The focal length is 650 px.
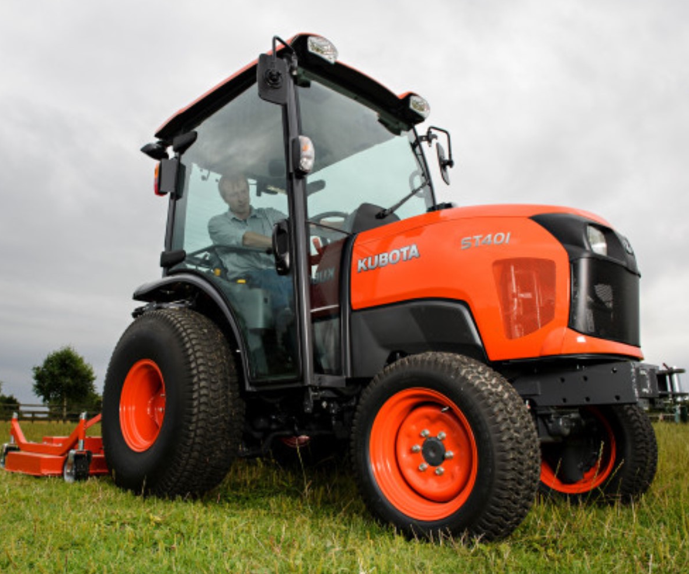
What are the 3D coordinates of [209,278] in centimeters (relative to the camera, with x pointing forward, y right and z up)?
(399, -83, 5)

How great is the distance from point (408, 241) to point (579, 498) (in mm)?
1753

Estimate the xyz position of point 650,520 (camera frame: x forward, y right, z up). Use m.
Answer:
(3.09, 1.45, -1.11)

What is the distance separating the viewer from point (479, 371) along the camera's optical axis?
270 cm

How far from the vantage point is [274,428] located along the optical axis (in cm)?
387

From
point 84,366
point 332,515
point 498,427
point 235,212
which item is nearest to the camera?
point 498,427

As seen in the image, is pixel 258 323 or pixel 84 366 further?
pixel 84 366

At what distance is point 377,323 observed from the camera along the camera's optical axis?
3.31 metres

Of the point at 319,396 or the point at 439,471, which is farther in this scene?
the point at 319,396

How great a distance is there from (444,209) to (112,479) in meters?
2.66

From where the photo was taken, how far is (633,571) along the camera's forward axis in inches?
90.8

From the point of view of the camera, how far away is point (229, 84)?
4078 mm

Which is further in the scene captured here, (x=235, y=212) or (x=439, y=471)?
(x=235, y=212)

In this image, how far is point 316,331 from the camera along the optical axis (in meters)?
3.50

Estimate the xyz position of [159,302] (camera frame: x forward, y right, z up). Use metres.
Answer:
(4.62, -1.32, -0.11)

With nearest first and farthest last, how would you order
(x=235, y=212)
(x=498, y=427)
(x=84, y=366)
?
(x=498, y=427)
(x=235, y=212)
(x=84, y=366)

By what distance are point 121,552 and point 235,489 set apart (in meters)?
1.65

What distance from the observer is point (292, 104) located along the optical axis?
356cm

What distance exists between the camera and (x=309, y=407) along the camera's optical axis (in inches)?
130

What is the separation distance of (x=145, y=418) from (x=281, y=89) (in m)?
2.21

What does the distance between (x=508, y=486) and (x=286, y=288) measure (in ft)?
5.17

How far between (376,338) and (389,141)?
1566mm

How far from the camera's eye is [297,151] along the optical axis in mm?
3394
